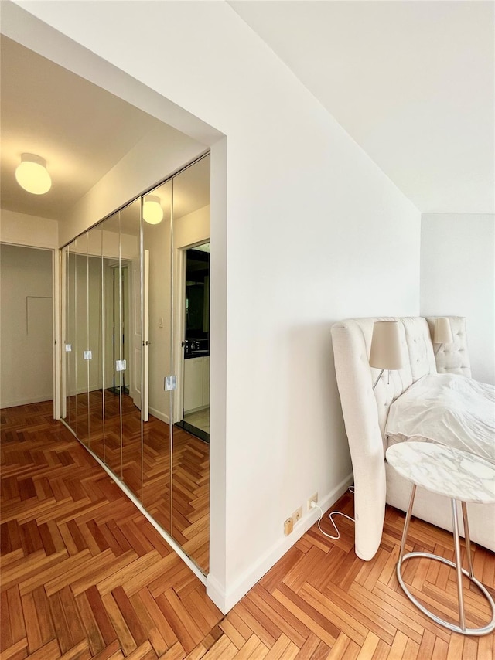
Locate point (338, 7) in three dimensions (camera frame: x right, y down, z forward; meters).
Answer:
(0.37, -1.31, 1.14)

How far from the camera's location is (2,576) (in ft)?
4.63

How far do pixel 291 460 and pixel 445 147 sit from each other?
99.9 inches

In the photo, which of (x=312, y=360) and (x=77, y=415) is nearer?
(x=312, y=360)

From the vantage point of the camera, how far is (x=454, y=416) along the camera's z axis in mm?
1630

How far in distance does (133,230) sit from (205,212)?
89 cm

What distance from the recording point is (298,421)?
1610 mm

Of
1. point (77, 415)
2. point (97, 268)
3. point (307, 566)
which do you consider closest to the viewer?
point (307, 566)

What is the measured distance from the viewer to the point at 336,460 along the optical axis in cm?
199

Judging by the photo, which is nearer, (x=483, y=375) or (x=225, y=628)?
(x=225, y=628)

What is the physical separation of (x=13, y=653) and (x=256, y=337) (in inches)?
61.3

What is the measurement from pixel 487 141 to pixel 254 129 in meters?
1.91

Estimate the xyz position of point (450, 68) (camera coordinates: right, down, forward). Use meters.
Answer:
(1.04, -1.34, 1.43)

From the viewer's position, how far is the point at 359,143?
2086mm

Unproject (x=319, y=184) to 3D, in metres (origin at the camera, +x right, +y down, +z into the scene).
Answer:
(0.43, -0.88, 1.70)

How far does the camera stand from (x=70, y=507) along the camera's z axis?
1951mm

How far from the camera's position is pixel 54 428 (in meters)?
3.28

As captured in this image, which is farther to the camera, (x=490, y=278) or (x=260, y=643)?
(x=490, y=278)

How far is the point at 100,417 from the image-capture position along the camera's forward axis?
2.55m

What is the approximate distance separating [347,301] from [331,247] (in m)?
0.43

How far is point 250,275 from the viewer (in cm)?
127

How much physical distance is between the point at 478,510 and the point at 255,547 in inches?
49.3

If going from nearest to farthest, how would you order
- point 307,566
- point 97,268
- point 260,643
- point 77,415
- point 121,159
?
point 260,643
point 307,566
point 121,159
point 97,268
point 77,415
